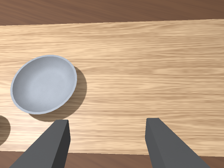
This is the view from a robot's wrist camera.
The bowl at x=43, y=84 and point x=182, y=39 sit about 22.7 cm from each other.
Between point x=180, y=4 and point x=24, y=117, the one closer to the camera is point x=24, y=117.
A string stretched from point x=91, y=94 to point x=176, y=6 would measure 22.5 cm.
